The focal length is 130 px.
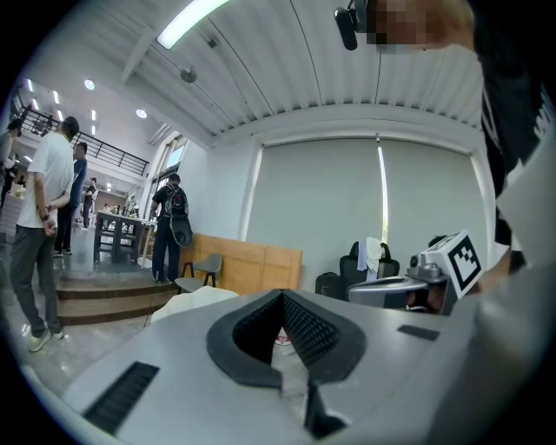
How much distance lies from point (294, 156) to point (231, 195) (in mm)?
1079

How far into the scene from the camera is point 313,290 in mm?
1391

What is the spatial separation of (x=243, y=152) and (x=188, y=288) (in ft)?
6.676

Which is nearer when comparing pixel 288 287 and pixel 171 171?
pixel 288 287

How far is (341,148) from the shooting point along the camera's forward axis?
1.563 m

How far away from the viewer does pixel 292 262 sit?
132.2 centimetres

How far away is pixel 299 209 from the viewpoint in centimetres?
162.5

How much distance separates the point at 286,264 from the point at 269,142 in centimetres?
186.9

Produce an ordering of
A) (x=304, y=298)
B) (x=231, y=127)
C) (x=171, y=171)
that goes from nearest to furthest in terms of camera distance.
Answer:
(x=304, y=298) → (x=231, y=127) → (x=171, y=171)

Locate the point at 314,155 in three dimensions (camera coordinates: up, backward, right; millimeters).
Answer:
(945, -1682, 491)

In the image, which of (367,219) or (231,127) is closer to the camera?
(367,219)

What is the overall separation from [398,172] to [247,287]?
7.694 ft

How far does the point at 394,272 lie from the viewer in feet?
2.802

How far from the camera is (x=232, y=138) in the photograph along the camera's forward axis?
2.064 metres

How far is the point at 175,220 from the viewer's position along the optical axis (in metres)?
1.557

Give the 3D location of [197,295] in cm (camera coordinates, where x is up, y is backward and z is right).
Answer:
(-63.8, -94.1, -71.3)

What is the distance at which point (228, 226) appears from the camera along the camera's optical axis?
1.747 metres

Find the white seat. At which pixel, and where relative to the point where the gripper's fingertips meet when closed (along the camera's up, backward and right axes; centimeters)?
(195, 303), offset (-63.8, -78.6, -72.0)
